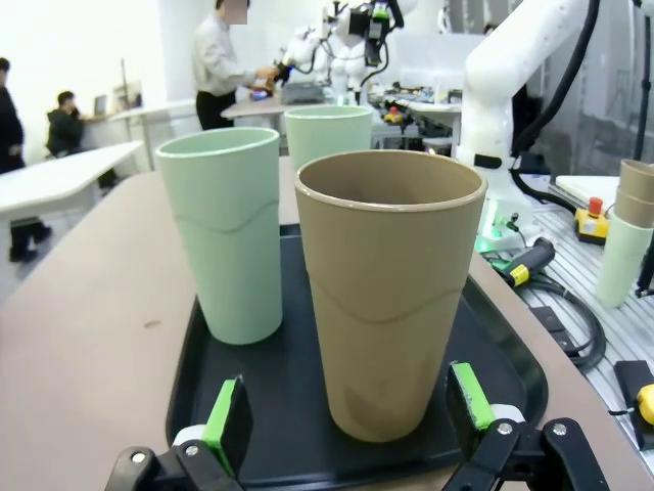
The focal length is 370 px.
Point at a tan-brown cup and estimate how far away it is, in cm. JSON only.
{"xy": [393, 297], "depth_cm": 14.5}
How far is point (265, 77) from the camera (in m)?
2.067
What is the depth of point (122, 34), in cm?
301.3
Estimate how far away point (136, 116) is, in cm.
314.6
